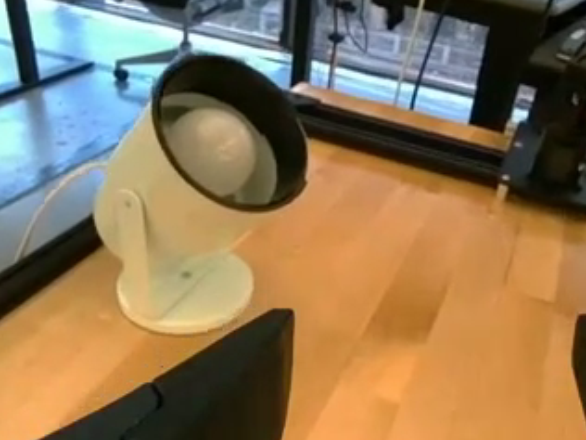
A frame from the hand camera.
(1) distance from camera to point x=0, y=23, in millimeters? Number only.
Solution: 3669
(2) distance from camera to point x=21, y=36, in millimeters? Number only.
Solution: 2874
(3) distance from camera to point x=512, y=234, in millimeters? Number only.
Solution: 606
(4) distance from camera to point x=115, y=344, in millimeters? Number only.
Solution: 446
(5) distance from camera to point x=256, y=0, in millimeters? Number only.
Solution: 3443
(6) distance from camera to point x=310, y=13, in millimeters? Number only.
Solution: 2202
